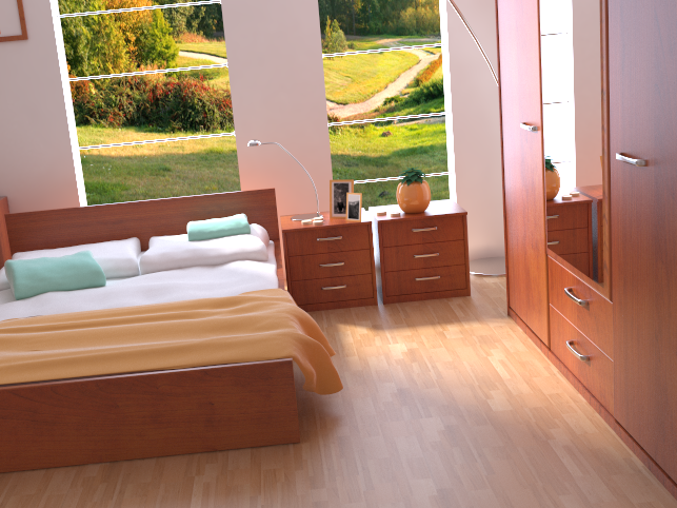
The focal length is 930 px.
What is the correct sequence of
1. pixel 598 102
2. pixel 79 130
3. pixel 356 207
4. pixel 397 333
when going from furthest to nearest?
pixel 79 130 → pixel 356 207 → pixel 397 333 → pixel 598 102

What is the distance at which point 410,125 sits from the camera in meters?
7.07

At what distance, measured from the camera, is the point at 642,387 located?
2765 millimetres

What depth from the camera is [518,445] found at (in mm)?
2999

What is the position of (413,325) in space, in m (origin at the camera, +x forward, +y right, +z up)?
(4.29, 0.34, -0.33)

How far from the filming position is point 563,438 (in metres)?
3.02

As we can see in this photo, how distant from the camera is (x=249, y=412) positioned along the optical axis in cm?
309

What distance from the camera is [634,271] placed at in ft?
9.00

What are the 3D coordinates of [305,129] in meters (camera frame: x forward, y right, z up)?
(5.12, -0.18, 0.68)

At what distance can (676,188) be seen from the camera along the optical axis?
241 centimetres

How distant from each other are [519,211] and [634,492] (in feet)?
5.09

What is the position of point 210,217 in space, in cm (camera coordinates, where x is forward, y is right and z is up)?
(493, -68, 19)

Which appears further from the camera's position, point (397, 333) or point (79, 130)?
point (79, 130)

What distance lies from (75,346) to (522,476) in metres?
1.61

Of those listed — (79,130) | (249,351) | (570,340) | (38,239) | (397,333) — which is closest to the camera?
(249,351)

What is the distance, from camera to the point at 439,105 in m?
7.00

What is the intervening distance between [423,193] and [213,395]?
188 cm

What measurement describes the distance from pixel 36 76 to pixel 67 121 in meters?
0.29

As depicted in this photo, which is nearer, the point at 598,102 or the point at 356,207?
the point at 598,102

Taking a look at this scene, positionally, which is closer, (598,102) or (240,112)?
(598,102)

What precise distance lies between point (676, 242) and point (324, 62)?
490 centimetres

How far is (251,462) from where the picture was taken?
3.02 m

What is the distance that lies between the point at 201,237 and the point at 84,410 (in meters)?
1.64
